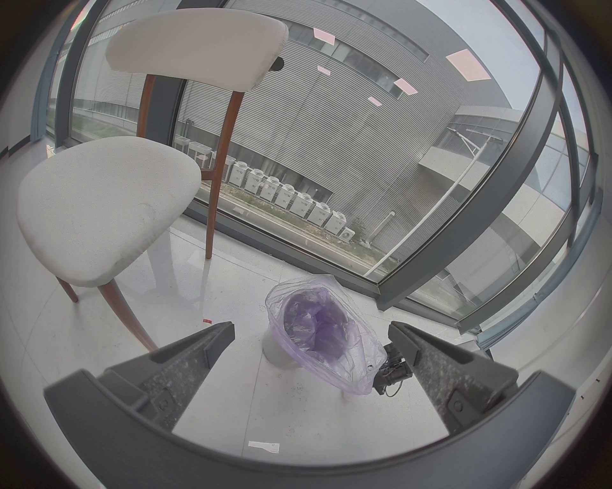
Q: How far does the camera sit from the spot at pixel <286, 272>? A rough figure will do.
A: 81 centimeters.
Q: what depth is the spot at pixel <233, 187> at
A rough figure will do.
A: 70 centimeters.
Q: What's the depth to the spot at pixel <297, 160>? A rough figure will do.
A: 61 centimeters.
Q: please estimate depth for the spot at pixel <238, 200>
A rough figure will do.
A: 73 centimeters.
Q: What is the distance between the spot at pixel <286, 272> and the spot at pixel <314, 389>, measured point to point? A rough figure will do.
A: 52 centimeters.
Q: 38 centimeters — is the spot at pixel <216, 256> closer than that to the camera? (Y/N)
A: N.
